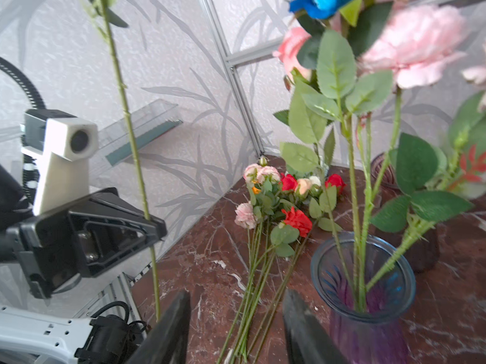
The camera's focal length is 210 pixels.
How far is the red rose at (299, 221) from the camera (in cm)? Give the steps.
True size ~ 8.0 cm
Edges: (283, 209), (309, 230)
Apparent size = sqrt((309 - 283)**2 + (230 - 209)**2) = 33 px
Distance from the camera = focal length * true size / apparent size = 210 * 8.0 / 33 = 50.9 cm
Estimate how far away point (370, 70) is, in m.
0.179
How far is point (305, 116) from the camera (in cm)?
25.4
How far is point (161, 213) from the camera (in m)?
0.793
